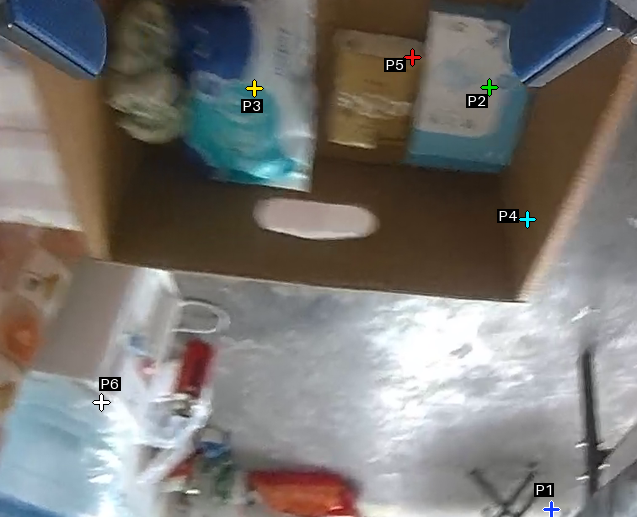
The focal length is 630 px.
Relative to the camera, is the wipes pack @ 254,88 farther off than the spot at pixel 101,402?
no
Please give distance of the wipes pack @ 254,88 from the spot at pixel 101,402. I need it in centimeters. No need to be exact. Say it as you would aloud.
eighty-one centimetres
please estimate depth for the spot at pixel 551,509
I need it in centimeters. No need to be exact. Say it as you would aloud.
two hundred twenty-seven centimetres
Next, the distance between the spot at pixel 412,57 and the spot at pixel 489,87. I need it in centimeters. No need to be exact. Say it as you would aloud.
five centimetres
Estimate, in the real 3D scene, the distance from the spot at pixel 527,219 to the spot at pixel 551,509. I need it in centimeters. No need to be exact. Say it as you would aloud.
two hundred thirty-two centimetres
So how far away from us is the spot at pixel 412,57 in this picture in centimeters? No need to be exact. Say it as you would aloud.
thirty-five centimetres
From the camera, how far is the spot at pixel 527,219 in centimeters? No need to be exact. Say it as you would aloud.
thirty-six centimetres
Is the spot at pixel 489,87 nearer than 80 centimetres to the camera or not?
yes
